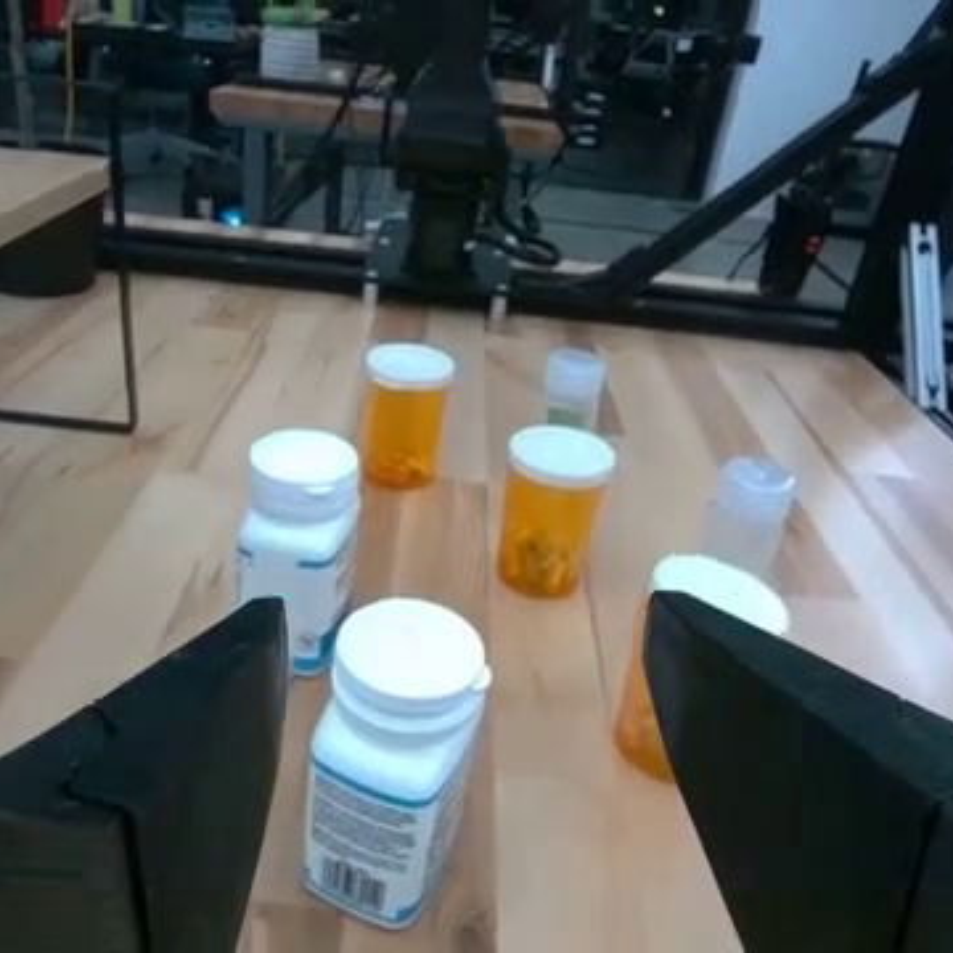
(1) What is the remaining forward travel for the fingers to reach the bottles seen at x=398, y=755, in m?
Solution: 0.083 metres
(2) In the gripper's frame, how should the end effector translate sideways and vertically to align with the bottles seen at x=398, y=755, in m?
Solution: 0.008 metres to the left, then 0.083 metres down
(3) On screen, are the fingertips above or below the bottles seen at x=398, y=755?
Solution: Above
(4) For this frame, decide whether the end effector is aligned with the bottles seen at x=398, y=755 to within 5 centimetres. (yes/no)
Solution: No
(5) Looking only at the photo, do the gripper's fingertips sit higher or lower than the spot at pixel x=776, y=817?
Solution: Higher
